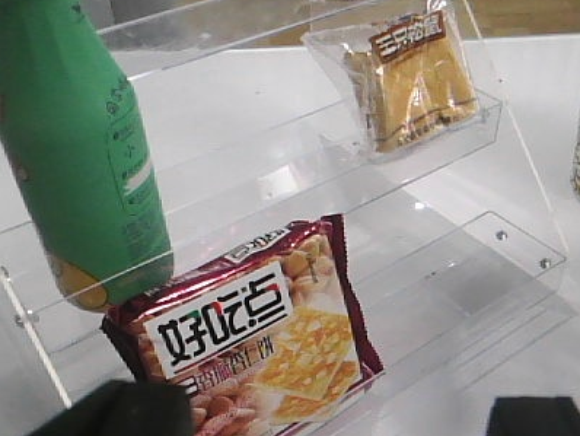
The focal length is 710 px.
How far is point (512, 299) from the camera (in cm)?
54.2
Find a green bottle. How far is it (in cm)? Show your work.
Pixel: (67, 115)
Endpoints: (3, 146), (134, 97)
Span in the image = √((134 - 3)² + (146 - 97)²) = 140 px
Physical span ≈ 6.4 cm
Distance = focal length × physical span / span in the image = 710 × 6.4 / 140 = 32.5 cm
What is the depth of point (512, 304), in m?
0.54
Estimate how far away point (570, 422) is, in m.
0.10
